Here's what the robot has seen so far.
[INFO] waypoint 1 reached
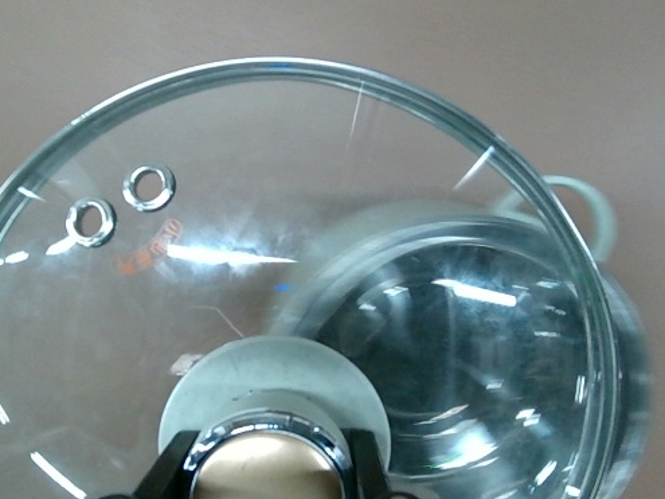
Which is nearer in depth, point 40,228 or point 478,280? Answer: point 478,280
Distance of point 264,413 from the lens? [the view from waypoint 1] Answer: approx. 134 millimeters
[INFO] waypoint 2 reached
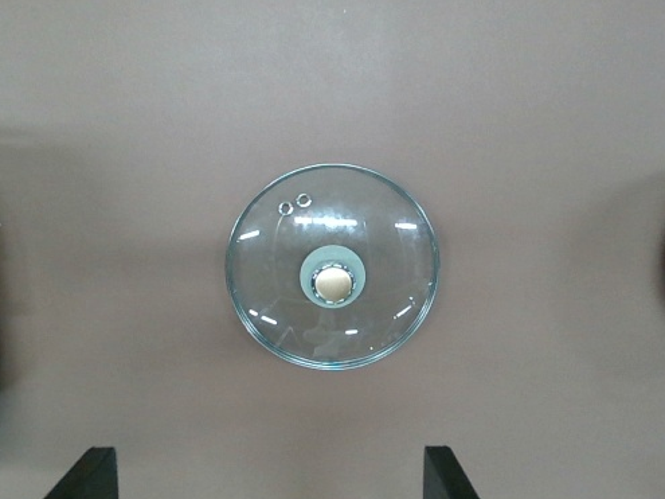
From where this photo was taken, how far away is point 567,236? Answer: approx. 596 millimeters
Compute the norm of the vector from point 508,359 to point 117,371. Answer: approx. 465 millimeters
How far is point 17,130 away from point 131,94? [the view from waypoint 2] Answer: approx. 132 millimeters
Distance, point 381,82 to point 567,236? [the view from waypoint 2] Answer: approx. 268 millimeters
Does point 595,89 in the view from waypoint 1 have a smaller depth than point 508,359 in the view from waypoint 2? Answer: yep
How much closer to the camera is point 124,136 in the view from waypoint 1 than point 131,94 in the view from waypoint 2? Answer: 239 millimeters
